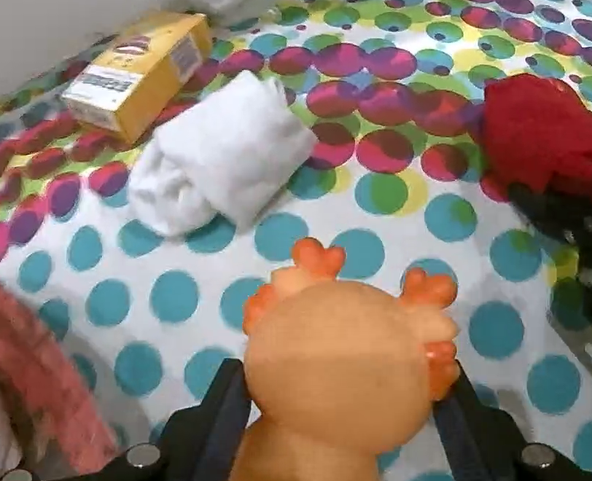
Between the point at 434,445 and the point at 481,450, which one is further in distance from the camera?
the point at 434,445

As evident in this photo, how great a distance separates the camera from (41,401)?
17.6 centimetres

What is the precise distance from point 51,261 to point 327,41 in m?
0.204

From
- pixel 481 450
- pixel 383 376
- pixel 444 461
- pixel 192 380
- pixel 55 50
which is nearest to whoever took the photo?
pixel 481 450

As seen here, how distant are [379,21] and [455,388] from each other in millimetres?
242

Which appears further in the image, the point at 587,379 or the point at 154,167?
the point at 154,167

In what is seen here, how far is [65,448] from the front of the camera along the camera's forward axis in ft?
0.539

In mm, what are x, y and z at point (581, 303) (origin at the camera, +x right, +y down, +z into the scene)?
(121, 27, 162)

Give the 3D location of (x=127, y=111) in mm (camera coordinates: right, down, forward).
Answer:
(-92, -69, 223)

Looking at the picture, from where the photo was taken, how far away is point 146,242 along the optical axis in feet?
0.676

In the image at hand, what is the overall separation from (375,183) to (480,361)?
3.67 inches

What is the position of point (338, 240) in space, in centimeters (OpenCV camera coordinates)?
(1.8, 0.0, 19.3)

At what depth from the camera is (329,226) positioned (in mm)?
197

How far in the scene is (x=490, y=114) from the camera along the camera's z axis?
0.179 meters

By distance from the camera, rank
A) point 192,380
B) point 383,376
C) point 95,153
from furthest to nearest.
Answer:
point 95,153 → point 192,380 → point 383,376

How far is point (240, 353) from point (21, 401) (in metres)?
0.116

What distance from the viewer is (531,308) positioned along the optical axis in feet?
0.543

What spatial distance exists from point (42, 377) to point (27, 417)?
2.2cm

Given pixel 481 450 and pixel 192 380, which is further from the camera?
pixel 192 380

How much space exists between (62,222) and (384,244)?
6.65 inches

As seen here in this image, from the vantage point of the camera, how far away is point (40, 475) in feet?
0.523

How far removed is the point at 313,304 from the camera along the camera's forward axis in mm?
108

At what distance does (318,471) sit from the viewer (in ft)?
0.316
